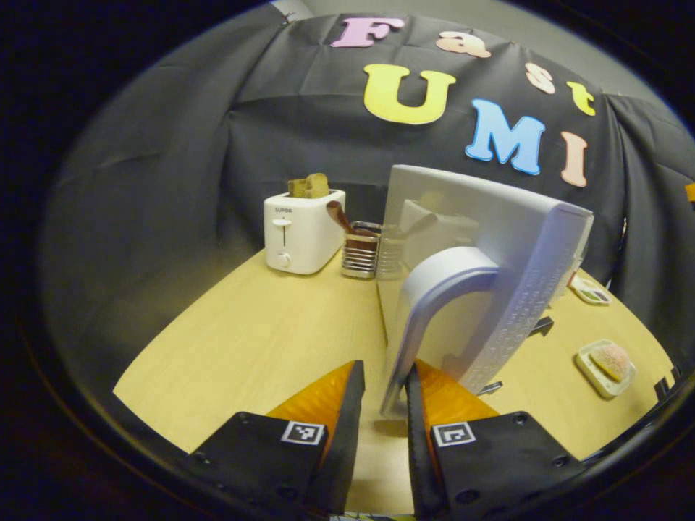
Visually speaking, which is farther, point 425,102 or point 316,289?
point 425,102

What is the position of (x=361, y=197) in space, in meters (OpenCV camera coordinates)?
(0.046, -0.266, 0.827)

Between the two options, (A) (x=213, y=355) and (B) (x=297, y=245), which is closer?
(A) (x=213, y=355)

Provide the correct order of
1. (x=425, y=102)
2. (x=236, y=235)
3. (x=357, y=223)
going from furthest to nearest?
(x=236, y=235) → (x=425, y=102) → (x=357, y=223)

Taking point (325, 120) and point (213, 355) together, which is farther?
point (325, 120)

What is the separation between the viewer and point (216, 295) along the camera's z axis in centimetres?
40.2

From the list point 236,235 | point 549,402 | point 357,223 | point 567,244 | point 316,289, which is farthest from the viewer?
point 236,235

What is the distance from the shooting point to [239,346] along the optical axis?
0.295m

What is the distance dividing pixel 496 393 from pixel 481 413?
0.244 metres

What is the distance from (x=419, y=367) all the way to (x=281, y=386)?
8.14 inches

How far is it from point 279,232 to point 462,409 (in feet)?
1.453

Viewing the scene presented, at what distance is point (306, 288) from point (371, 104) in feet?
2.425

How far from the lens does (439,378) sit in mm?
105

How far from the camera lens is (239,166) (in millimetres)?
746

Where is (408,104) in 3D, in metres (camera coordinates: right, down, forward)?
(0.190, -0.656, 0.646)

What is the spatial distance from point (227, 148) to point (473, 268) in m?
0.943

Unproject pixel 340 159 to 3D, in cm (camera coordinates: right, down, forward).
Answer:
(-3.8, -41.0, 76.1)

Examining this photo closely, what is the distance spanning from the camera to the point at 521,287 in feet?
0.234

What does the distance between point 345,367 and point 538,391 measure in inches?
12.71

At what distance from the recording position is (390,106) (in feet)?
2.141

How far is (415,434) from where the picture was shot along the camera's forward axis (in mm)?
63

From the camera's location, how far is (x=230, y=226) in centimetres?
86.8

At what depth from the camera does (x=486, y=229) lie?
9.5 cm
